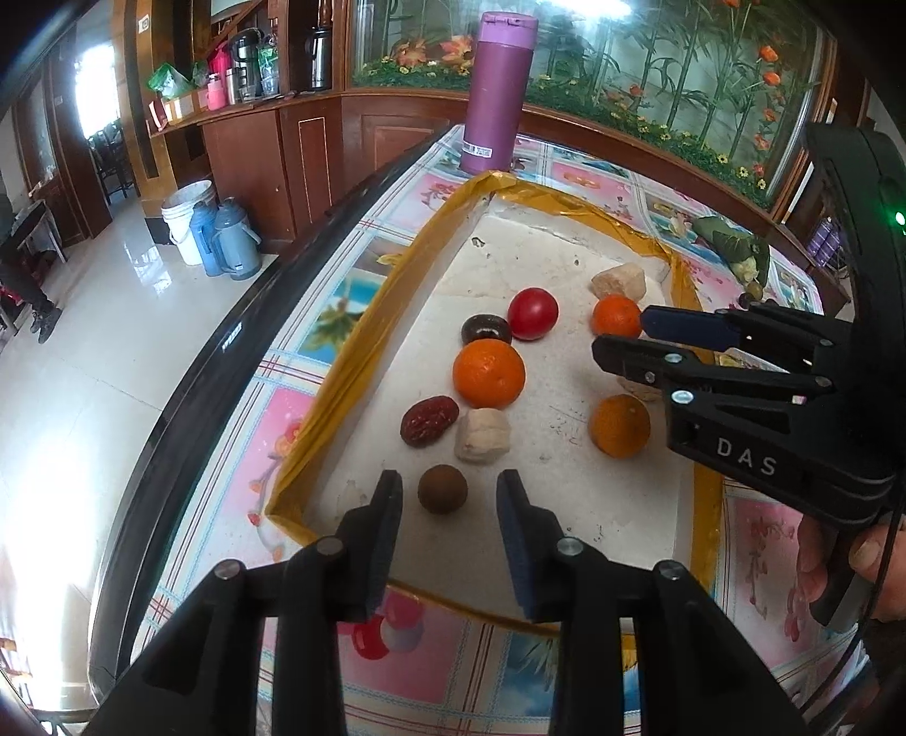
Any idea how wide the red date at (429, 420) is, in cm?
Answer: Somewhere near 1.9 centimetres.
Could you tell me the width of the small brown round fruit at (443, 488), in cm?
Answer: 2.1 centimetres or so.
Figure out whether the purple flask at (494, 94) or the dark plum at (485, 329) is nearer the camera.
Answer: It's the dark plum.
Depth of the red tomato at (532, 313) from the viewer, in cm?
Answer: It's roughly 19.3 centimetres from the lens.
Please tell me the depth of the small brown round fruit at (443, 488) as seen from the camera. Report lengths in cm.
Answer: The small brown round fruit at (443, 488) sits about 13.9 centimetres away.
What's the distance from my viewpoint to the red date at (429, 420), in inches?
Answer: Roughly 6.2 inches.
